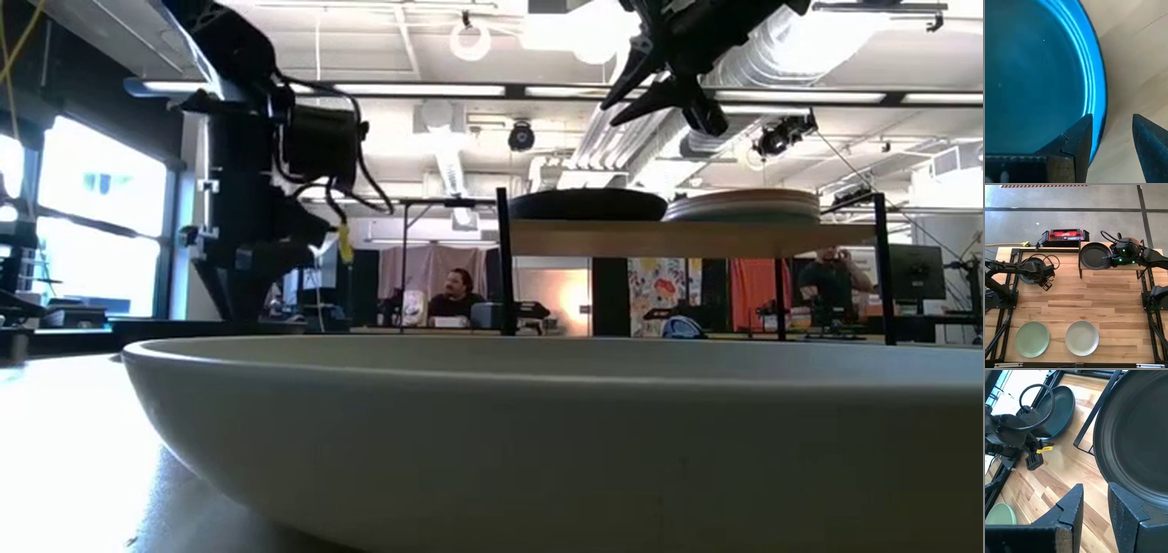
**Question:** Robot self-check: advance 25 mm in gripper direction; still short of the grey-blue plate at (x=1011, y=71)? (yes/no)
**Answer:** Yes

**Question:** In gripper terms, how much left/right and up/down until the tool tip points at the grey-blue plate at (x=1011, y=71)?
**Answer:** It needs 84 mm left and 25 mm up.

